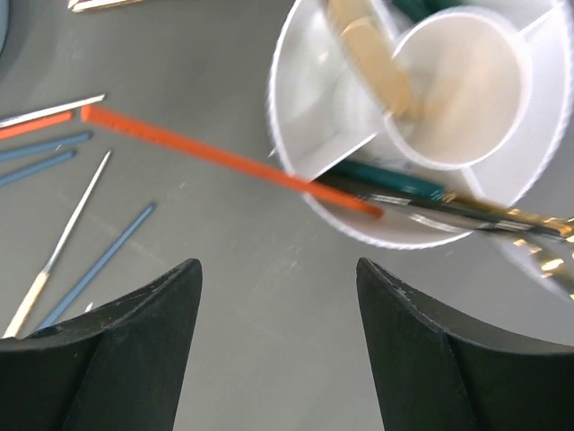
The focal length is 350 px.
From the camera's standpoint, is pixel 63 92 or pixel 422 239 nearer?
pixel 422 239

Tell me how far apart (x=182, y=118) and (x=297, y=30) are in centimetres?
10.5

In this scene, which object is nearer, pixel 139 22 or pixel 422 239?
pixel 422 239

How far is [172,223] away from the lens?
0.263m

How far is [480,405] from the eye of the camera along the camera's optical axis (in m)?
0.059

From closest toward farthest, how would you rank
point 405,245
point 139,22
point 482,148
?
point 482,148 → point 405,245 → point 139,22

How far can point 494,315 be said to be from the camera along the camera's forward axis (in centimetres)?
31.4

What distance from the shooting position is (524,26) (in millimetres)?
174

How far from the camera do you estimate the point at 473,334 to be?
0.245 ft

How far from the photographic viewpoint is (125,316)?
84mm

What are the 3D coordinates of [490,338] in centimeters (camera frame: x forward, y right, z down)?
(7.2, 4.2, 2.5)

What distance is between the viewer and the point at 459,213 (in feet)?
0.597

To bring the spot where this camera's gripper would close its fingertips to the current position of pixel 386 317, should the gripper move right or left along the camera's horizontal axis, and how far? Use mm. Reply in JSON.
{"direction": "right", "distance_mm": 34}

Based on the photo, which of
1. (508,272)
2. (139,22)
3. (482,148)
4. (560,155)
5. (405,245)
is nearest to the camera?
(482,148)

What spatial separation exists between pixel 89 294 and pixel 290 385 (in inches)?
7.20

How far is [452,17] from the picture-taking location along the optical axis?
0.465 ft

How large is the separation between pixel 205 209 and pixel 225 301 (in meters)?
0.076

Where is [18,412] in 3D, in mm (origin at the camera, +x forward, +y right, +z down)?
(51, -39, 28)

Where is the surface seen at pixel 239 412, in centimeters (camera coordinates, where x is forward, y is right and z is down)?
(30.9, -4.3, 17.2)

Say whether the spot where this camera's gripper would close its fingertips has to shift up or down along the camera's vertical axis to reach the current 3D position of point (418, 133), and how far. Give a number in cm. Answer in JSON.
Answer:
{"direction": "up", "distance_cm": 6.4}

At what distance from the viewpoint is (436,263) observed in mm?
295

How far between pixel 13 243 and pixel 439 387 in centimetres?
29.4

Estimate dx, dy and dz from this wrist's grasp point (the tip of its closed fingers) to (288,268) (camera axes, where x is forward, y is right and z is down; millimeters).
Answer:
(133, 5, 20)

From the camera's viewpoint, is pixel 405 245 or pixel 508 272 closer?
pixel 405 245

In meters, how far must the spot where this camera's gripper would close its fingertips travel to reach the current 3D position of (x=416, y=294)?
0.062

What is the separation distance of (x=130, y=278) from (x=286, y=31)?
0.690ft
